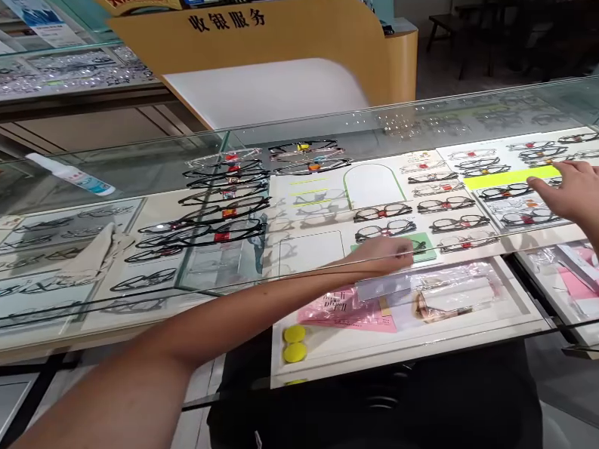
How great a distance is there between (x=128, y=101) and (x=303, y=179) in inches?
75.88

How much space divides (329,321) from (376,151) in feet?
2.130

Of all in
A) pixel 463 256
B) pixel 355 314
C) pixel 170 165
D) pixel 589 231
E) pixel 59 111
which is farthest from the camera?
pixel 59 111

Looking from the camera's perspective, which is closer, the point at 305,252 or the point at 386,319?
the point at 386,319

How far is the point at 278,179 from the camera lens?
0.795 meters

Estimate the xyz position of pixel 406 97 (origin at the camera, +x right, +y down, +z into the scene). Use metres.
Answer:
(0.694, -1.158, 1.429)

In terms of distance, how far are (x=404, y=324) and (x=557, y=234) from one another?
1.457 feet

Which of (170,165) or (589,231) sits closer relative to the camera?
(589,231)

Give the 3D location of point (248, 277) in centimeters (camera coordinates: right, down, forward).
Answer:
(-9.6, 15.1, 60.4)

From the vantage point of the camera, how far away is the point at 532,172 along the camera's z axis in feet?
1.610

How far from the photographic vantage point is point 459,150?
2.060 ft

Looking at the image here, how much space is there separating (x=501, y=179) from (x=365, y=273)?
52.7 centimetres

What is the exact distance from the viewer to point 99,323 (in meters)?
0.695

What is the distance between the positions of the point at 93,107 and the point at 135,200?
1.818 m

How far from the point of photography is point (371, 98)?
4.636 ft

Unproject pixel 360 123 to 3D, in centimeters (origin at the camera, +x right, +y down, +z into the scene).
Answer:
(22.7, -52.2, 88.2)

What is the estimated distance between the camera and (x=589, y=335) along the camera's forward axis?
30.7cm

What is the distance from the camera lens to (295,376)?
1.537ft

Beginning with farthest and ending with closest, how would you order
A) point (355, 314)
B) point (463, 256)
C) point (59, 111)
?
point (59, 111) > point (355, 314) > point (463, 256)

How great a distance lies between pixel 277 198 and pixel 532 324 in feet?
2.351

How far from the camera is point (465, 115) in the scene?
0.710 meters

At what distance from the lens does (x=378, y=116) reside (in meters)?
0.873

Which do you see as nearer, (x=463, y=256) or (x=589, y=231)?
(x=589, y=231)
